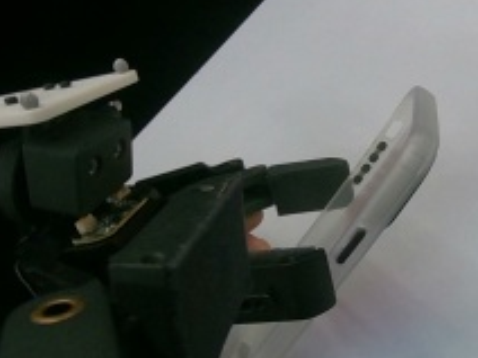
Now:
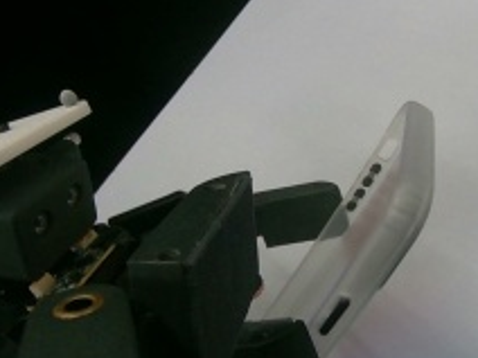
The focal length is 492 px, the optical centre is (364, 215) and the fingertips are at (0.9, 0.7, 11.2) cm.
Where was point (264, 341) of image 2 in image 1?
[291, 262]
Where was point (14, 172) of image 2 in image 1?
[72, 123]
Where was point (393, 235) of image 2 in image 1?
[397, 187]
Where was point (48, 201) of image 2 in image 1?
[101, 148]
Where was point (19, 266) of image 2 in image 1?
[72, 201]
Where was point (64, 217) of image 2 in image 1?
[110, 165]
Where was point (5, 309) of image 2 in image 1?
[49, 243]
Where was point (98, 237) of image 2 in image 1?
[131, 192]
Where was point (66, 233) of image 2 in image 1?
[114, 178]
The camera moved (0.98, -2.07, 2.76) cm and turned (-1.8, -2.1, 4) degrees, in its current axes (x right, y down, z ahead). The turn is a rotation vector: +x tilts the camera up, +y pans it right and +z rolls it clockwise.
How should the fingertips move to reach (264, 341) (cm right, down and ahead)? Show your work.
Same point in image 1: (291, 262)
Lens distortion: small
With the camera's turn undone = (291, 262) rotated by (1.8, 2.1, -4) degrees = (312, 251)
Parallax in y = 251 - 341 = -90 px
Pixels from centre = 251 - 215 = 36 px
Depth = (focal length * move down - pixels from centre * move ahead) / parallax = (492 * (-2.07) - 36 * 2.76) / (-90) = (-1018.44 - 99.36) / (-90) = -1117.8 / (-90) = 12.4 cm
Right of the camera = (x - centre x) * depth / focal length = (264 - 364) * 12.4 / 492 = -2.5 cm
Down from the camera = (y - centre y) * depth / focal length = (341 - 215) * 12.4 / 492 = 3.2 cm
Offset = (right, down, depth) - fingertips = (-2.5, 3.2, 12.4) - (0.9, 0.7, 11.2) = (-3.4, 2.5, 1.2) cm
Between the fingers? no
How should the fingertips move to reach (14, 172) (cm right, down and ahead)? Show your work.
Same point in image 1: (72, 123)
Lens distortion: small
With the camera's turn undone = (72, 123) rotated by (1.8, 2.1, -4) degrees = (88, 129)
Parallax in x = 88 - 14 = 74 px
Pixels from centre = 88 - 364 = -276 px
Depth = (focal length * move right - pixels from centre * move ahead) / parallax = (492 * 0.98 - (-276) * 2.76) / 74 = (482.16 - (-761.76)) / 74 = 1243.92 / 74 = 16.8 cm
Right of the camera ≈ -12.1 cm
Down from the camera ≈ -1.5 cm
Offset = (right, down, depth) - fingertips = (-12.1, -1.5, 16.8) - (0.9, 0.7, 11.2) = (-13.0, -2.2, 5.6) cm
Between the fingers? no
